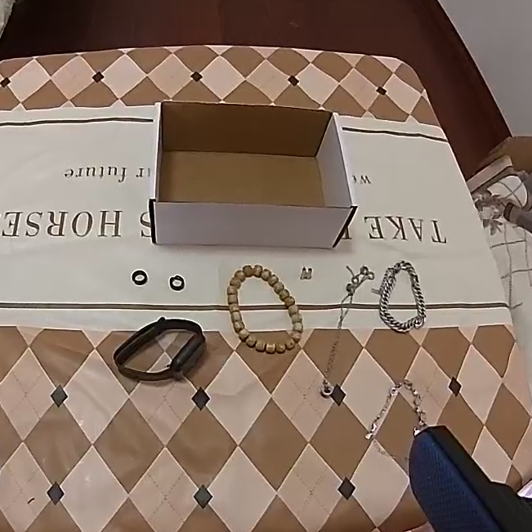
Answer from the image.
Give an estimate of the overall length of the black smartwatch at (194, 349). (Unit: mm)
approximately 75 millimeters
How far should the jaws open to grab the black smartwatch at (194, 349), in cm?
approximately 5.2 centimeters
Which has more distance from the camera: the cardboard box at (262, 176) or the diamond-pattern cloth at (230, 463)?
the cardboard box
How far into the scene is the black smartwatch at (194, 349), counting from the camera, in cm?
approximately 41.9 centimeters
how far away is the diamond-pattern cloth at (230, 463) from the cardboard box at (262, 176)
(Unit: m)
approximately 0.290 meters
